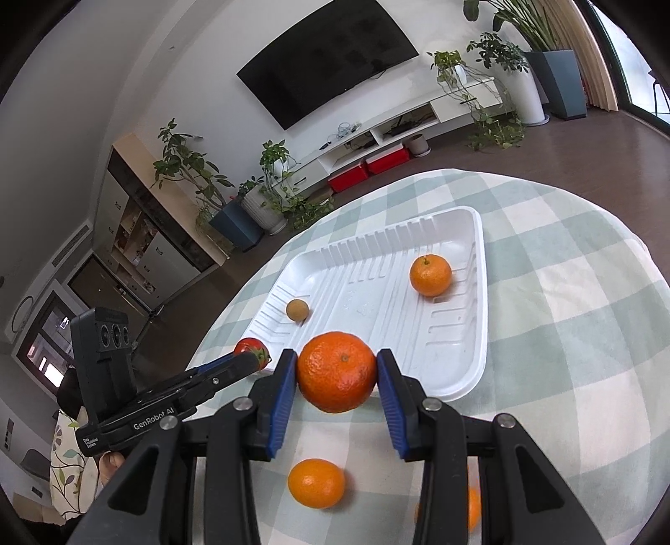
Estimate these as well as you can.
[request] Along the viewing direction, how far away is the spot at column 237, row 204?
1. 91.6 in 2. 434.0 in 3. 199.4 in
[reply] 1
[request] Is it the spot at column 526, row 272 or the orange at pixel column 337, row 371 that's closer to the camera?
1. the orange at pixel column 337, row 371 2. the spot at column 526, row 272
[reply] 1
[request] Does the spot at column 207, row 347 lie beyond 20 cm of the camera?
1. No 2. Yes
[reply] 2
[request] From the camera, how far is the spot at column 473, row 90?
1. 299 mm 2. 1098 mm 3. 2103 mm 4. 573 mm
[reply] 2
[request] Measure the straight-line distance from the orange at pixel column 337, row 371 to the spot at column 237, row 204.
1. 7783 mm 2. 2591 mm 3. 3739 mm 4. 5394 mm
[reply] 2
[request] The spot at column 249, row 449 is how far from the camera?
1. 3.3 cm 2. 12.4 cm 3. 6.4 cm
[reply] 3
